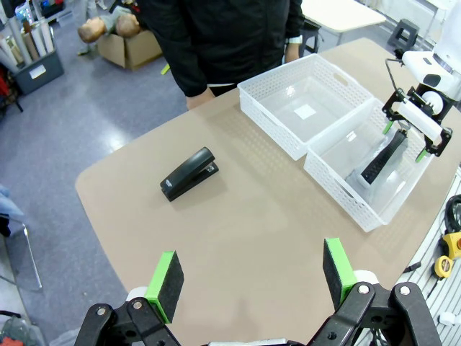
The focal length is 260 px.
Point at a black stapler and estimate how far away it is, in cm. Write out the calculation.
Pixel: (199, 167)
Edge pixels: (162, 191), (214, 157)
Size in the image = sqrt((214 - 162)^2 + (191 - 157)^2) = 62 px
Real size ≈ 11.5 cm
Distance from the camera = focal length * real size / size in the image = 260 * 11.5 / 62 = 48.2 cm
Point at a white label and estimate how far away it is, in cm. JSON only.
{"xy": [40, 70], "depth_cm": 192.1}
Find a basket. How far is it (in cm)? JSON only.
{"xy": [297, 99], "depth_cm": 65.8}
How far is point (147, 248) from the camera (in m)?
0.444
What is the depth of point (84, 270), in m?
1.224
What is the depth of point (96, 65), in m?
2.190
